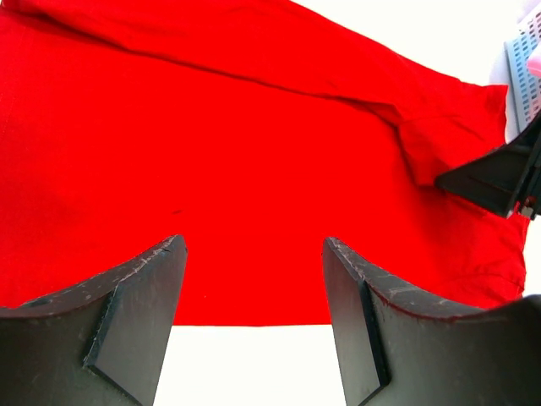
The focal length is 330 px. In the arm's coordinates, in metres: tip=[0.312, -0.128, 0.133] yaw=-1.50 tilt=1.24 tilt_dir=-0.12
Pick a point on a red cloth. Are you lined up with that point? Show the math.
Red cloth: at (250, 128)
Going straight down, the gripper lands at: (183, 270)
Offset right in the picture ≈ 0.049 m
Offset up in the picture ≈ 0.129 m
Picture right, in the arm's axes = (cos(yaw), sin(yaw)) = (cos(-1.50), sin(-1.50)) = (0.071, -0.997)
Picture up, in the arm's axes = (-sin(yaw), cos(yaw)) = (0.997, 0.071)
Move = offset right × picture right + offset up × picture up = 0.049 × (0.071, -0.997) + 0.129 × (0.997, 0.071) = (0.132, -0.040) m
Target = tip + move = (0.312, -0.128) + (0.132, -0.040) = (0.444, -0.168) m
Distance to move = √(0.132² + (-0.040)²) = 0.138 m
Lined up (within 0.02 m)? 0.138 ≥ 0.02, so no
